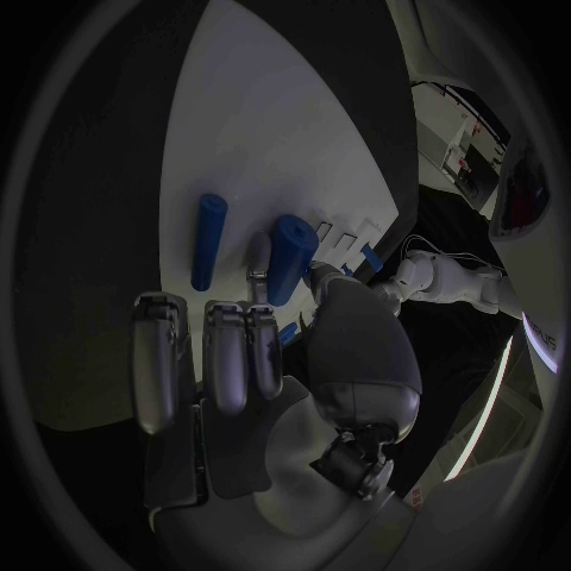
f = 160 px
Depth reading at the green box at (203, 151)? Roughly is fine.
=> There isn't a green box in this view.
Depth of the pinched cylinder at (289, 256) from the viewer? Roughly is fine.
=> 0.10 m.
